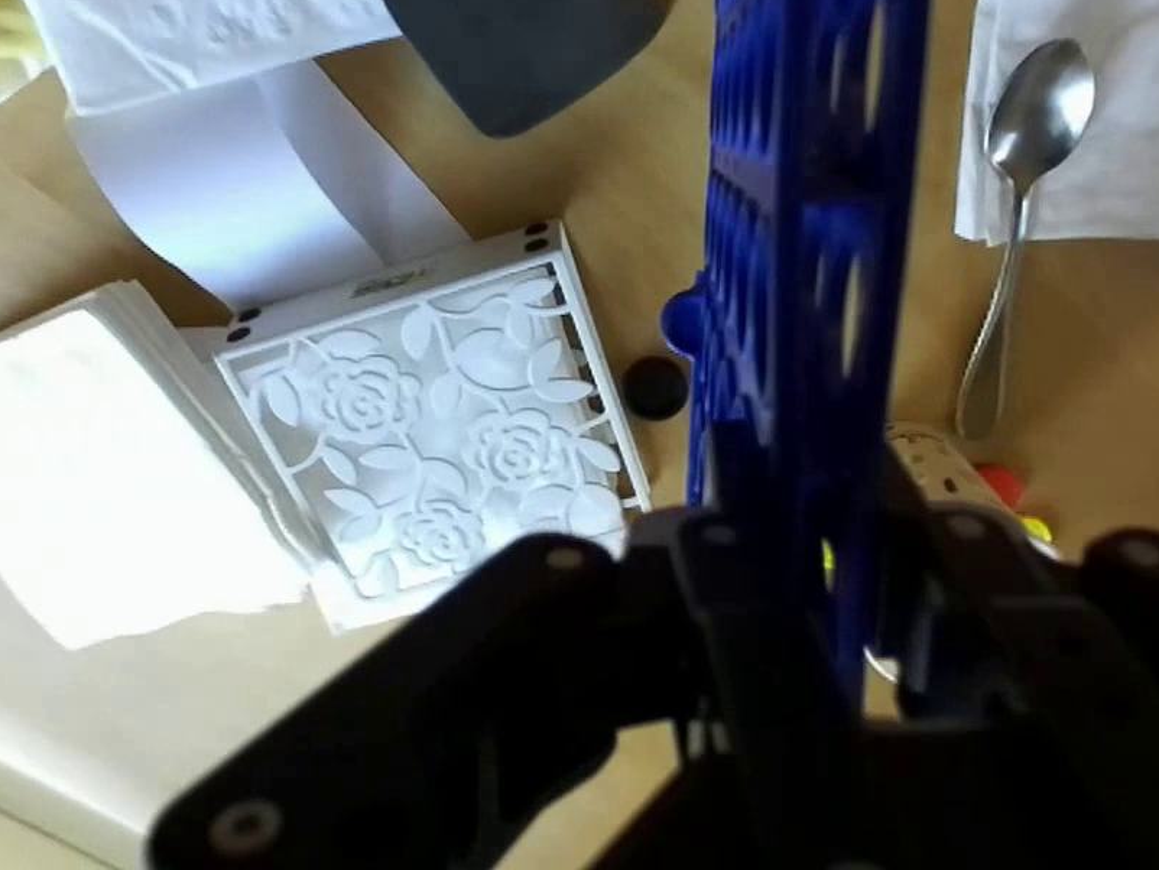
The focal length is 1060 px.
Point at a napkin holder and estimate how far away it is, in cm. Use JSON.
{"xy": [438, 422], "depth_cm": 48.7}
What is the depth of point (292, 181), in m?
0.430
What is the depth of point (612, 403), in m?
0.495
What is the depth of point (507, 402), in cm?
48.6
